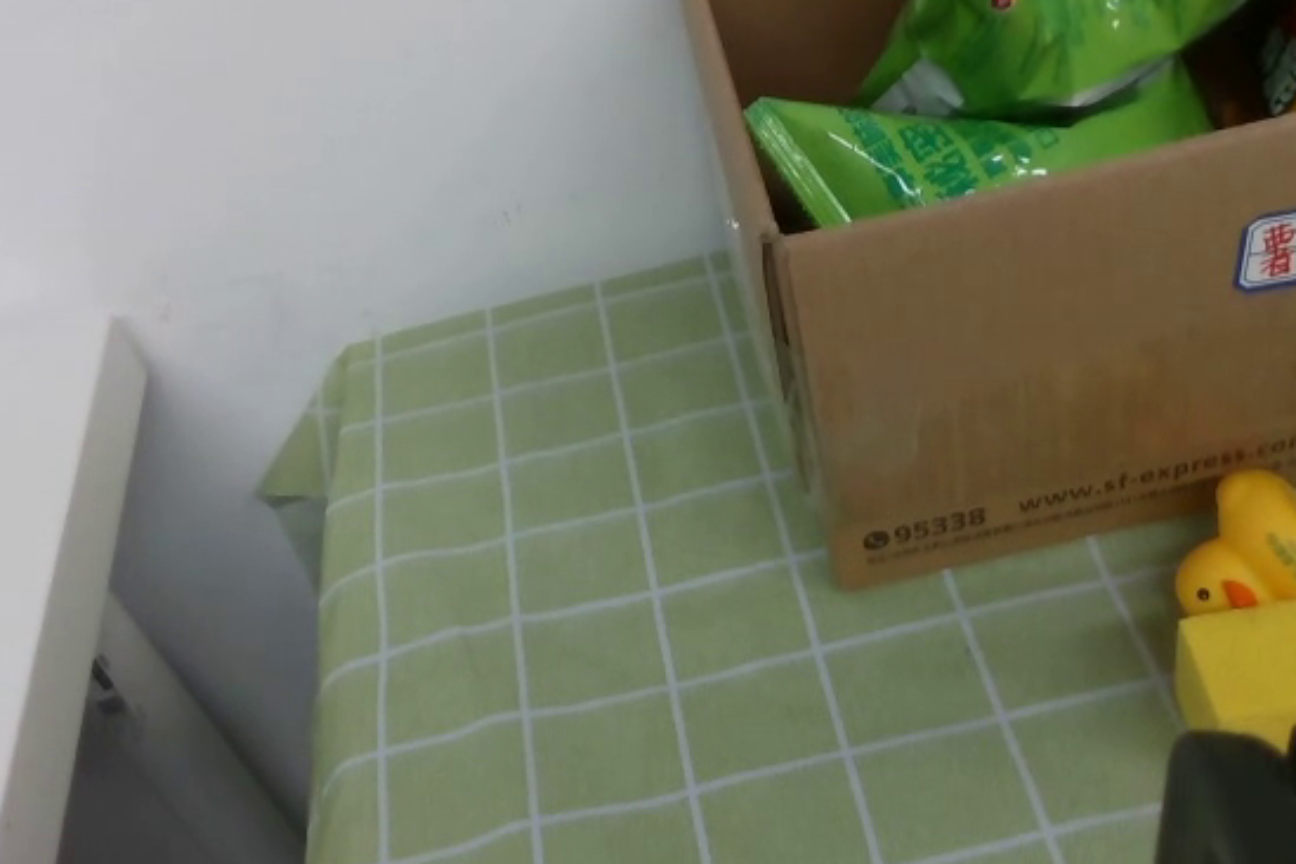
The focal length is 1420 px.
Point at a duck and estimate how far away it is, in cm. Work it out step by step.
Position in the image: (1275, 551)
Edges: (1253, 470), (1263, 602)
Size in the image = √((1263 - 1253)² + (602 - 470)²) = 132 px
Real size ≈ 4.2 cm
Depth = focal length × real size / size in the image = 1420 × 4.2 / 132 = 45.2 cm
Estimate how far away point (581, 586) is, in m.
0.54
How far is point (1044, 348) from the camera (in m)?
0.42
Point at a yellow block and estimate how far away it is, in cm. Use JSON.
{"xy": [1254, 669], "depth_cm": 41.1}
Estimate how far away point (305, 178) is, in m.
0.63
